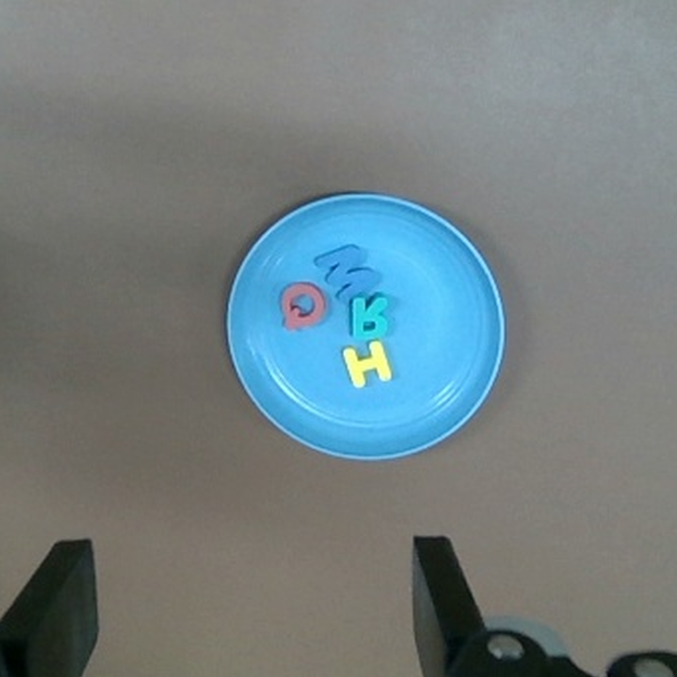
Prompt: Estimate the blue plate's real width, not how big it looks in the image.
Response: About 20.0 centimeters.

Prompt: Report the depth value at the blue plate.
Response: About 55.9 centimeters.

